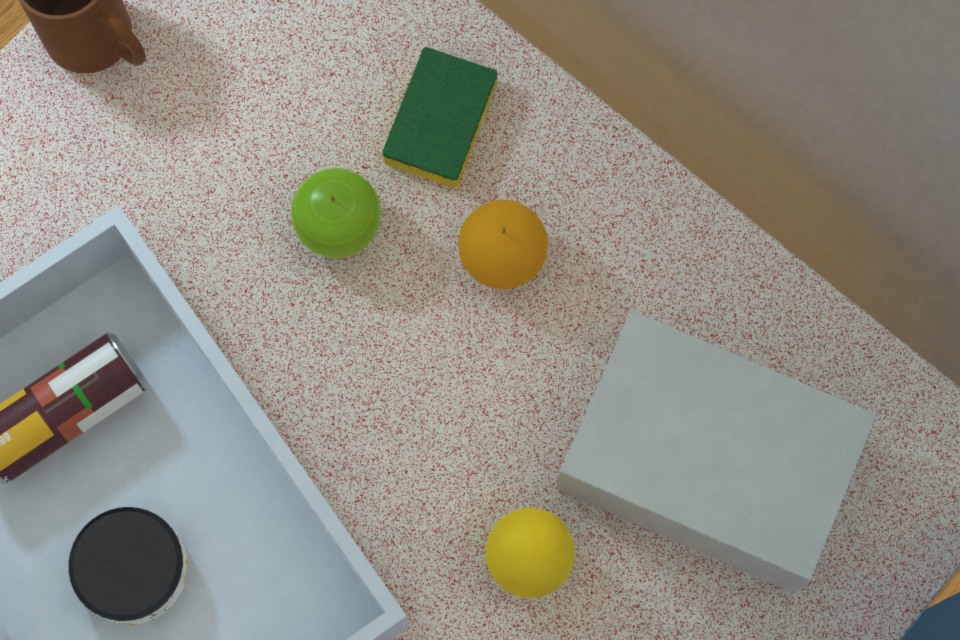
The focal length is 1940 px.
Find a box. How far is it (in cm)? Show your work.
Pixel: (716, 452)
Opposite edges: (592, 400), (840, 506)
Span in pixels = sqrt((840 - 592)^2 + (506 - 400)^2) = 270 px
Physical span: about 19.6 cm
Distance from the camera = focal length * physical span / span in pixels = 1940 * 19.6 / 270 = 140.8 cm
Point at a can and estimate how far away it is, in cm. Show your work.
Pixel: (128, 566)
Opposite edges: (86, 524), (169, 608)
Span in pixels = sqrt((169 - 86)^2 + (608 - 524)^2) = 118 px
Physical span: about 8.8 cm
Distance from the camera = focal length * physical span / span in pixels = 1940 * 8.8 / 118 = 144.7 cm
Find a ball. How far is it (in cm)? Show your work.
Pixel: (530, 552)
Opposite edges: (530, 508), (530, 597)
Span in pixels = 597 - 508 = 89 px
Physical span: about 6.5 cm
Distance from the camera = focal length * physical span / span in pixels = 1940 * 6.5 / 89 = 141.7 cm
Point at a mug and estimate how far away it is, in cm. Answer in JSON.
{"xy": [85, 33], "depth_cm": 150.4}
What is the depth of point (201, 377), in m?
1.506
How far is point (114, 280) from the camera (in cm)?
152.6
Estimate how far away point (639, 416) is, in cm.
142.6
